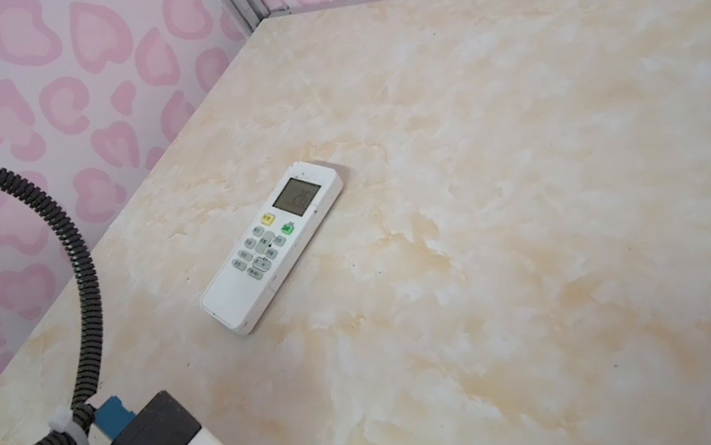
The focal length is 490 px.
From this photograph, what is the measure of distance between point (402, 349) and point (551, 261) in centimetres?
9.0

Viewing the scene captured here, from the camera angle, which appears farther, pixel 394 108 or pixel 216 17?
pixel 216 17

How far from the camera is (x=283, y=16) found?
0.60 metres

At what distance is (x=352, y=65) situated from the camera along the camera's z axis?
462mm

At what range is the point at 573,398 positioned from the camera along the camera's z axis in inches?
8.59

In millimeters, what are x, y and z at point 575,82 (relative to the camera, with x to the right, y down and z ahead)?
(137, -81, 318)

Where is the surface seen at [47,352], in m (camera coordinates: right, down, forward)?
(-0.297, 0.118, 0.452)

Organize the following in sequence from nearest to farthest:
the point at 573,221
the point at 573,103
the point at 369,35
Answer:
1. the point at 573,221
2. the point at 573,103
3. the point at 369,35

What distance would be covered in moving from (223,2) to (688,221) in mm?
614

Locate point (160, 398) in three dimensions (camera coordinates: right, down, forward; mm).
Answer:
(-90, 76, 218)

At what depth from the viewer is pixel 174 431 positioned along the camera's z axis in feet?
0.69

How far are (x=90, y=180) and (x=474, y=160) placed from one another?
0.48 metres

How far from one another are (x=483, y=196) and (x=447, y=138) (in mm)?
61

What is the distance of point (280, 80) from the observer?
51.8cm

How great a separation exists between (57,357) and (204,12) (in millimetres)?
441

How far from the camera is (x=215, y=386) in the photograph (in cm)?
32.5

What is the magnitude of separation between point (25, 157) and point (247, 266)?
14.00 inches

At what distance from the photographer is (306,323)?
317 mm

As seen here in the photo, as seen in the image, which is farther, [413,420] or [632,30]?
[632,30]

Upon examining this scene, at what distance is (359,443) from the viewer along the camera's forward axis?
0.25 m

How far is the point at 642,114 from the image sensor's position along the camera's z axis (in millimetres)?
282

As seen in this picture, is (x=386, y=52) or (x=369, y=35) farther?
(x=369, y=35)

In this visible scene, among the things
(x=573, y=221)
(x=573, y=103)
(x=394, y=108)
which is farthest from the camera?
(x=394, y=108)
